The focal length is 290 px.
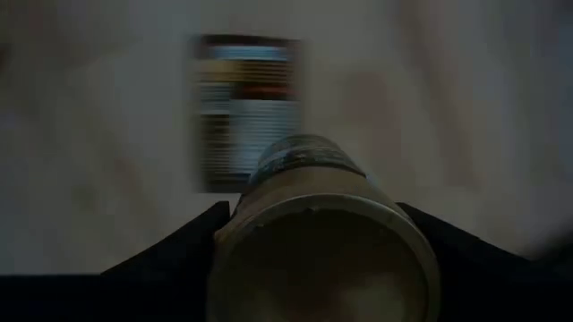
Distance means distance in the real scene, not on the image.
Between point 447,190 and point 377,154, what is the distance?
83 millimetres

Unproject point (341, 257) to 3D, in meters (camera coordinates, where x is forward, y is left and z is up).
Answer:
(0.073, -0.013, -0.024)

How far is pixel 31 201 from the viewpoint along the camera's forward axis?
0.727 ft

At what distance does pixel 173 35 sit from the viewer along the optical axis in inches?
8.39

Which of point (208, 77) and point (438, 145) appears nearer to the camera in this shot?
point (208, 77)

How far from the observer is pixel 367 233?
7.1cm

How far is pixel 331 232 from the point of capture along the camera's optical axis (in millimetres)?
70

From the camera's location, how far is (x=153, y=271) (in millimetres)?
58

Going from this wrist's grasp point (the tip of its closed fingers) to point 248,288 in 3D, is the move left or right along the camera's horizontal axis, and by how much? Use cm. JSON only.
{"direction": "left", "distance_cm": 2.0}

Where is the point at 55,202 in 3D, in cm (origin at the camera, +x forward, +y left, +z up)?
(22.4, 18.2, -3.2)

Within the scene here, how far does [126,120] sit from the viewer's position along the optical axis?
220 mm

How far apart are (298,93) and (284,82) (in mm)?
14

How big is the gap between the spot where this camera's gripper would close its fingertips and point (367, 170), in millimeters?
163

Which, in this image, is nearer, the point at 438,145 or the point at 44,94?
the point at 44,94

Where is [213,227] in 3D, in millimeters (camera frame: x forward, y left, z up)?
(81, 21, -18)

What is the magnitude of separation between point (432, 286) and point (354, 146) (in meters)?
0.183

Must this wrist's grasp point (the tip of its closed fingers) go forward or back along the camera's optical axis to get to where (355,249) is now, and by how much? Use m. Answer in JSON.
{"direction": "back", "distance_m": 0.037}

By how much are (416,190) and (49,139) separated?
0.308 meters

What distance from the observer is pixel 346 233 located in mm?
71

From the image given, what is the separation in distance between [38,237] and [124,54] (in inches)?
6.34

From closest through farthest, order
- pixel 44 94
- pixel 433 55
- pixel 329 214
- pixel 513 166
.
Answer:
pixel 329 214, pixel 44 94, pixel 433 55, pixel 513 166

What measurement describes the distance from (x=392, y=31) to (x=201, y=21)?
15.2 centimetres

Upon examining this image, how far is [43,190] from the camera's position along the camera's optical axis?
221 mm

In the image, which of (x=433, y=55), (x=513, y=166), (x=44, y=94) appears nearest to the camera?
(x=44, y=94)

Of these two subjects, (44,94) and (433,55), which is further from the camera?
(433,55)

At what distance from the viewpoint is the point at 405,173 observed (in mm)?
266

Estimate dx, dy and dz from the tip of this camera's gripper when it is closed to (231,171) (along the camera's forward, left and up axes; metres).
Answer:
(0.130, 0.057, 0.011)
